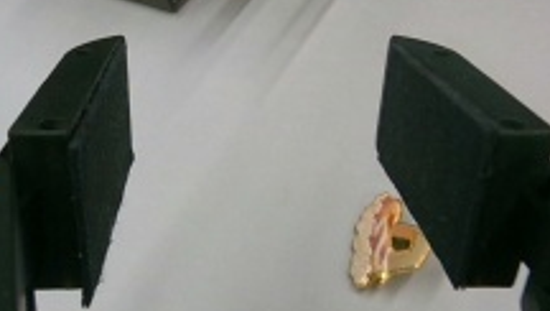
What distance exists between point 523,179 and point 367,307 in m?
0.128

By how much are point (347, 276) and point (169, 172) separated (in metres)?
0.091

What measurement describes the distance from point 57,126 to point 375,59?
215mm

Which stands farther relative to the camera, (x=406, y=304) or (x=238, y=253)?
(x=238, y=253)

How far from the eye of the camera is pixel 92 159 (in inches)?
3.22

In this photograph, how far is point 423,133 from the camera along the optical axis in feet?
0.328

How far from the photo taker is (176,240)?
0.227m

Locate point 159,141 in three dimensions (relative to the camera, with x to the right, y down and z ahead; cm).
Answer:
(-5.5, -0.7, 26.0)

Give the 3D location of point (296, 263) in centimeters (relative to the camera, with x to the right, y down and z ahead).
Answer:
(0.7, 4.1, 21.6)

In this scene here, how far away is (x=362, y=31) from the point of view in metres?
0.283

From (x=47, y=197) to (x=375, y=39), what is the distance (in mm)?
227

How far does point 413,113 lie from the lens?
103 mm

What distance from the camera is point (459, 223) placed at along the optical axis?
9.0cm

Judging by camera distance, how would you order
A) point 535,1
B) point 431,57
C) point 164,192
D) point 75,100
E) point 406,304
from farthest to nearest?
point 535,1
point 164,192
point 406,304
point 431,57
point 75,100

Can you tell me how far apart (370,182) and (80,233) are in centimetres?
16.6

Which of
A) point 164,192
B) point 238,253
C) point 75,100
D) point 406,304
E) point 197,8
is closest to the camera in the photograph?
point 75,100

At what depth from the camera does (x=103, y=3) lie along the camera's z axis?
0.329 meters

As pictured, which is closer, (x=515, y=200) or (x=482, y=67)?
(x=515, y=200)

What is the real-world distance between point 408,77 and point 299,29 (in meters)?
0.193

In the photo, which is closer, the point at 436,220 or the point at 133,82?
the point at 436,220

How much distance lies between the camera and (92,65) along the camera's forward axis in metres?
0.094

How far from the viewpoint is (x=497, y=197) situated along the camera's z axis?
85 millimetres

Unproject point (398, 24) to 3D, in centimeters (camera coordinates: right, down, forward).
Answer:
(6.2, -6.7, 28.2)
